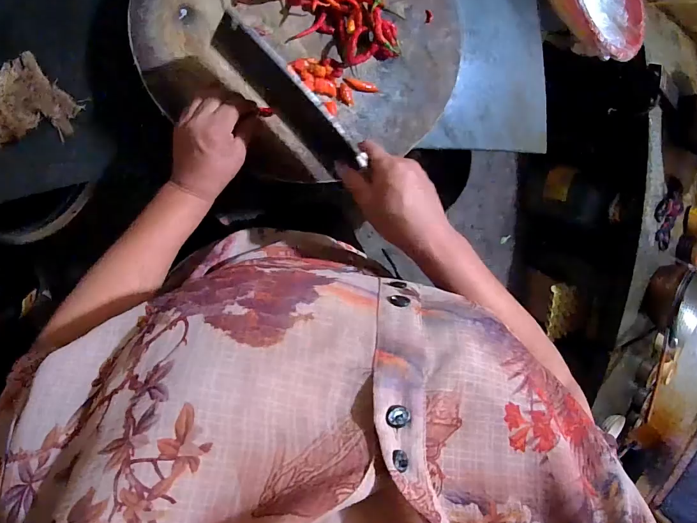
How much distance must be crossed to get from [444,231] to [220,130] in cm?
22.5

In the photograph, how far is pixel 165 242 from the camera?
0.333 metres

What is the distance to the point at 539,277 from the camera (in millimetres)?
1558

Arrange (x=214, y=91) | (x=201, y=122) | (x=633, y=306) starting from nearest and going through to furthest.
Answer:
(x=201, y=122) → (x=214, y=91) → (x=633, y=306)

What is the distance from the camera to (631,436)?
1.330 meters

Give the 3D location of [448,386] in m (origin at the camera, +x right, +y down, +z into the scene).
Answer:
(0.052, 0.062, 0.186)

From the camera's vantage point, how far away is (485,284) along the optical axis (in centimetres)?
34.2

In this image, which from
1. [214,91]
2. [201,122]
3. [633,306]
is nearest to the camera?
[201,122]

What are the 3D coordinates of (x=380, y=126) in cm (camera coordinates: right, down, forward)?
(4.2, -16.6, 46.1)

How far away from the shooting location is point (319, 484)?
0.140 m

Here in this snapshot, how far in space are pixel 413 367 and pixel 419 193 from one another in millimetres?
190

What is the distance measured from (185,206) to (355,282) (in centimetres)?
20.2

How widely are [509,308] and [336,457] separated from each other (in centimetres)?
24.8

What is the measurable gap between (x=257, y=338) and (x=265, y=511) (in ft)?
0.269

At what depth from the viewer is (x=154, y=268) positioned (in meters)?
0.327

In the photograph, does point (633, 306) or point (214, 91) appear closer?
point (214, 91)

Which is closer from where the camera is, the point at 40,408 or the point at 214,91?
the point at 40,408

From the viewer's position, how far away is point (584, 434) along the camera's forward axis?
19.7 centimetres

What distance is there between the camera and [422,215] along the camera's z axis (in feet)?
1.112

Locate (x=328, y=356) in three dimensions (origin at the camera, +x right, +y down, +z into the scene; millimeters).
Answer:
(-10, 46, 186)

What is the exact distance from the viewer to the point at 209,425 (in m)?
0.147

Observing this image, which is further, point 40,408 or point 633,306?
point 633,306

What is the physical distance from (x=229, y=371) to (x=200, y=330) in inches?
1.08
